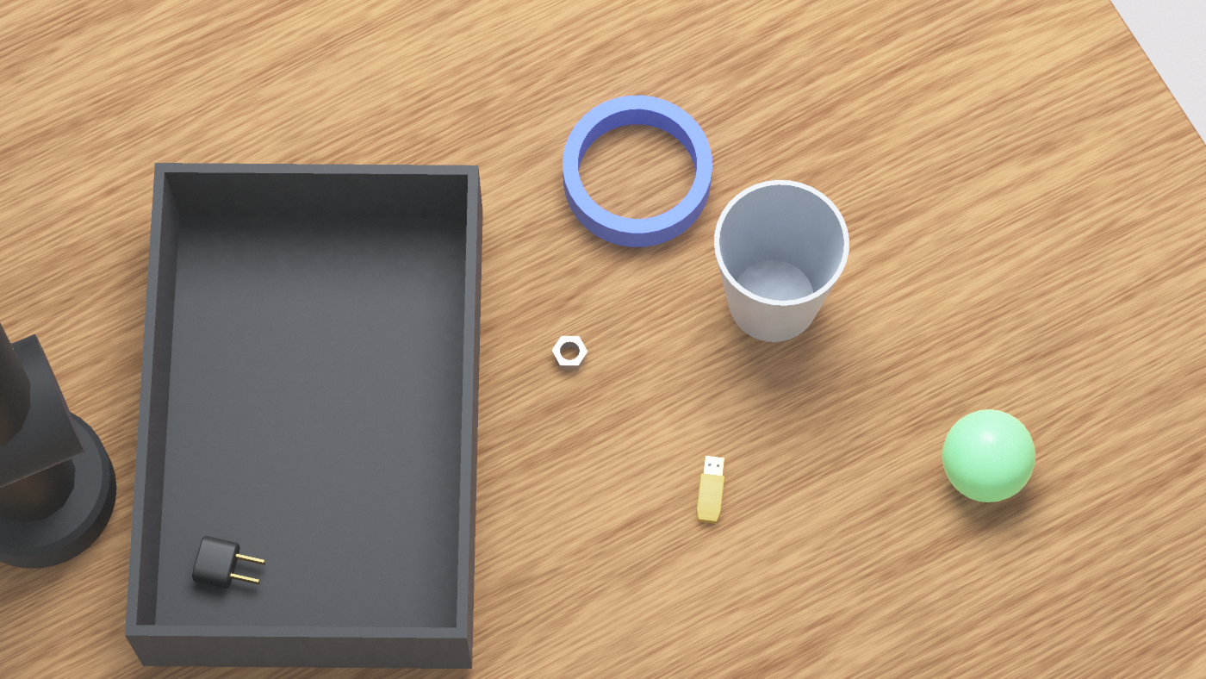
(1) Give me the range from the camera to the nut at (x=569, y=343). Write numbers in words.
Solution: One hundred ninety-one centimetres
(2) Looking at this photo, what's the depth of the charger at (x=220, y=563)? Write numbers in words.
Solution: One hundred eighty-five centimetres
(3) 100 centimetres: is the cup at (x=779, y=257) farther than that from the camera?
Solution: Yes
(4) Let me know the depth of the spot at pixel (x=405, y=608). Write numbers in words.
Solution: One hundred eighty-six centimetres
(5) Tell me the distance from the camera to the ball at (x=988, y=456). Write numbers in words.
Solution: One hundred eighty-four centimetres
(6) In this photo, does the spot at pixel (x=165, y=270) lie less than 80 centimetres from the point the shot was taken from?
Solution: No
